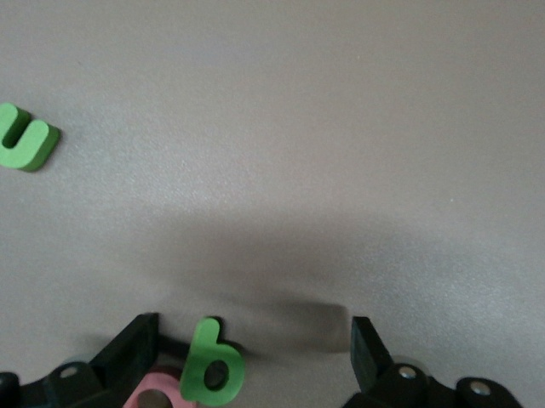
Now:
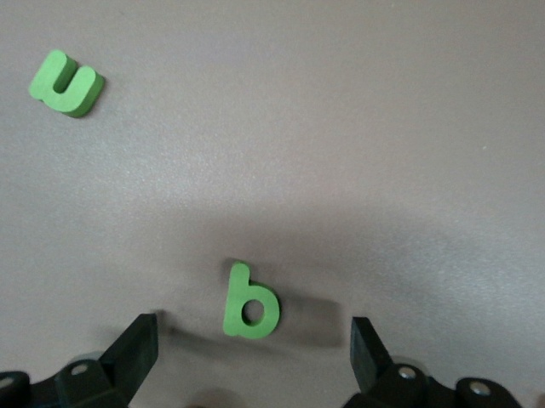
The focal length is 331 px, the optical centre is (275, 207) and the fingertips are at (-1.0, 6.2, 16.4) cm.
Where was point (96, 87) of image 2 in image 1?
[50, 141]
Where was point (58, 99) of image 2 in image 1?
[7, 155]
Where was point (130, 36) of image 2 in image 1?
[89, 86]
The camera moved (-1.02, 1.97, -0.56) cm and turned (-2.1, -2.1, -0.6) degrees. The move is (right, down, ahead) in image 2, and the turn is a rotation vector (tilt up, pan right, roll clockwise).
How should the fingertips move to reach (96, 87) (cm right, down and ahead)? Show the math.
Same point in image 1: (50, 141)
Lens distortion: small
With the camera's turn undone = (50, 141) rotated by (2.1, 2.1, 0.6) degrees = (66, 128)
Parallax in y = 128 - 87 = 41 px
Pixels from centre = 128 - 207 = -79 px
Depth = (focal length × move down - pixels from centre × move ahead) / parallax = (331 × 1.97 - (-79) × (-0.56)) / 41 = (652.07 - 44.24) / 41 = 607.83 / 41 = 14.8 cm
Right of the camera ≈ -8.1 cm
Down from the camera ≈ -5.5 cm
From the fingertips = (right, down, depth) - fingertips = (-8.1, -5.5, 14.8) - (-1.0, 6.2, 16.4) = (-7.1, -11.7, -1.6) cm
Between the fingers? no
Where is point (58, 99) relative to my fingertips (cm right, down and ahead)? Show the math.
Same point in image 1: (7, 155)
Lens distortion: small
With the camera's turn undone = (7, 155) rotated by (2.1, 2.1, 0.6) degrees = (25, 141)
Parallax in y = 141 - 99 = 42 px
Pixels from centre = 141 - 207 = -66 px
Depth = (focal length × move down - pixels from centre × move ahead) / parallax = (331 × 1.97 - (-66) × (-0.56)) / 42 = (652.07 - 36.96) / 42 = 615.11 / 42 = 14.6 cm
Right of the camera = (x - centre x) × depth / focal length = (58 - 275) × 14.6 / 331 = -9.6 cm
Down from the camera = (y - centre y) × depth / focal length = (99 - 207) × 14.6 / 331 = -4.8 cm
From the fingertips = (right, down, depth) - fingertips = (-9.6, -4.8, 14.6) - (-1.0, 6.2, 16.4) = (-8.6, -11.0, -1.8) cm
Between the fingers? no
